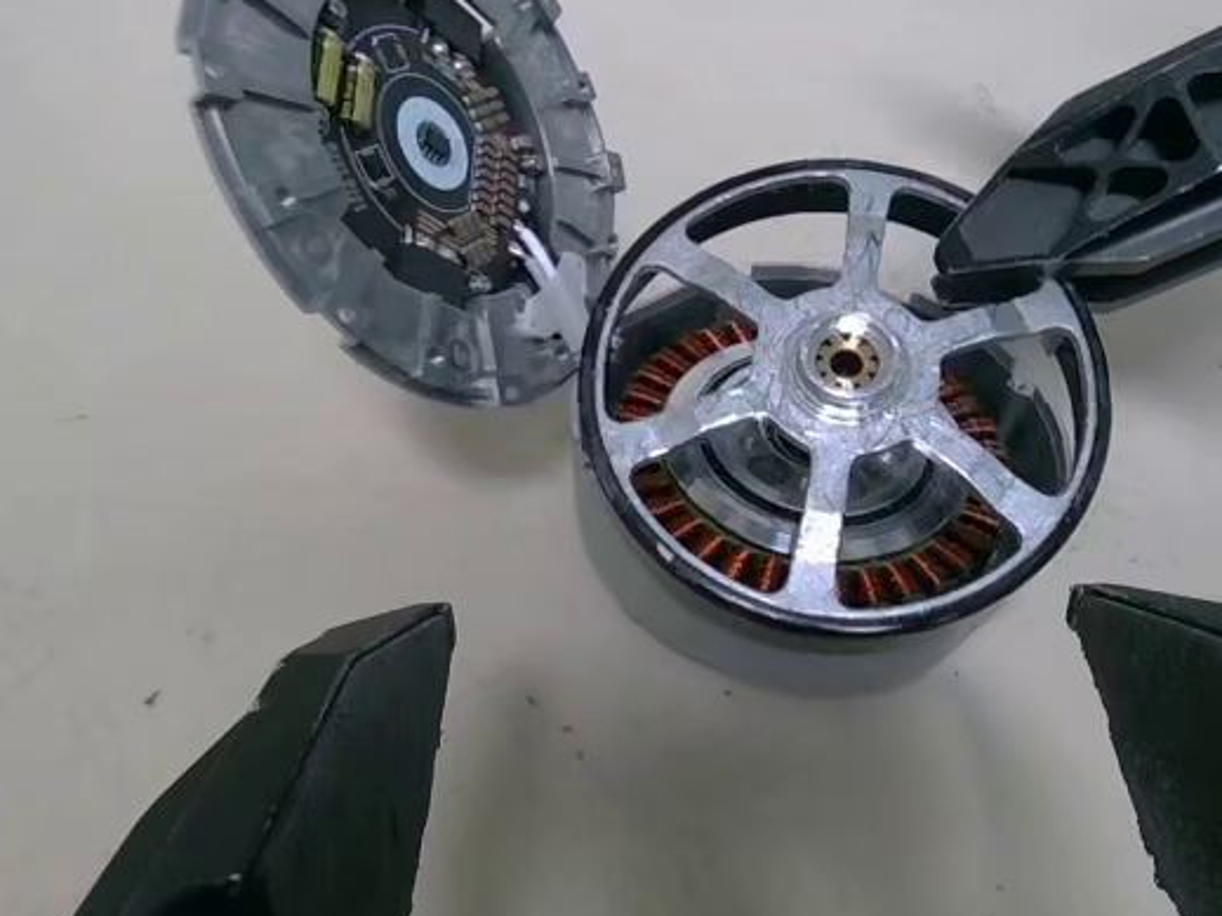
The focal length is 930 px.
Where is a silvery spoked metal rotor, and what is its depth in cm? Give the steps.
Position in the image: (841, 375)
Edge pixels: (650, 231), (1028, 578)
Apparent span = sqrt((1028 - 650)**2 + (578 - 231)**2) = 513 px
Actual span ~ 8.2 cm
Depth = focal length * actual span / apparent span = 930 * 8.2 / 513 = 14.9 cm
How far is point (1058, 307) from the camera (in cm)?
13.7
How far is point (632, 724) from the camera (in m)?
0.153
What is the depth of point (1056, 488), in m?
0.146
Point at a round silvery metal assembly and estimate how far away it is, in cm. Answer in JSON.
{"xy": [399, 125], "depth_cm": 14.3}
